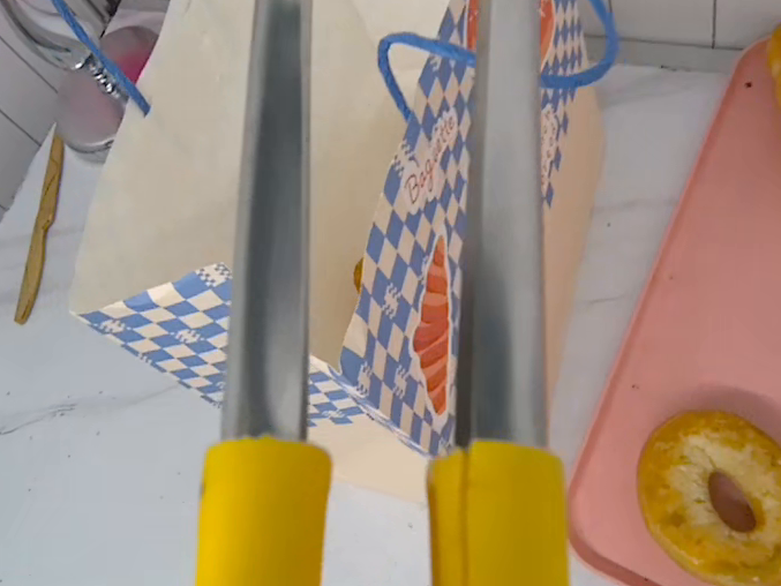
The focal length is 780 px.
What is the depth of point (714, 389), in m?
0.487
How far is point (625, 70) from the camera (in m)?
0.605
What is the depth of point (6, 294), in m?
0.767
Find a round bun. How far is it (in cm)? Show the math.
Location: (737, 531)
Edge pixels: (670, 556), (780, 446)
Size in the image = sqrt((780 - 670)^2 + (556 - 446)^2) = 156 px
True size ≈ 8.4 cm
Depth = focal length * true size / size in the image = 780 * 8.4 / 156 = 42.0 cm
